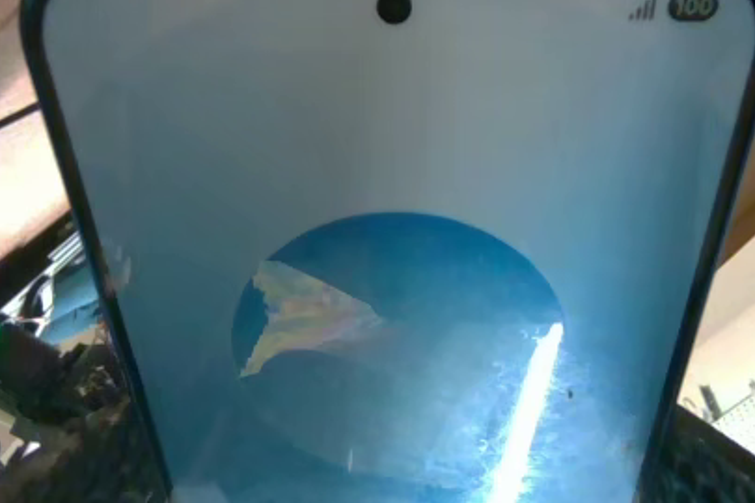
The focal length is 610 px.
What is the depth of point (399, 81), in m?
0.064
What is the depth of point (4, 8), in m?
0.310
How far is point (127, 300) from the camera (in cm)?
7.7
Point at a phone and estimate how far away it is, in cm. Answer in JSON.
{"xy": [401, 142], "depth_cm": 6.7}
